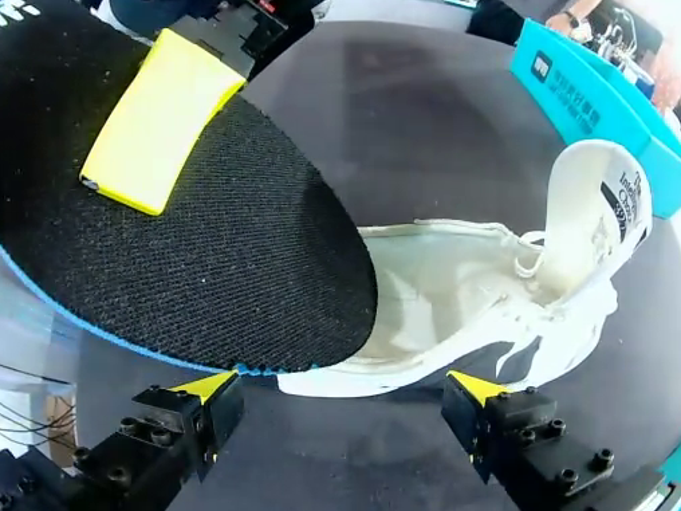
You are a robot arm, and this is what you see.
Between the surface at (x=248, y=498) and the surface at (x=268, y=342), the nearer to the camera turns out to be the surface at (x=268, y=342).
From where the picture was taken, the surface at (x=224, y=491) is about 14.9 centimeters away.
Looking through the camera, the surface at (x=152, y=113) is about 4.6 centimeters away.
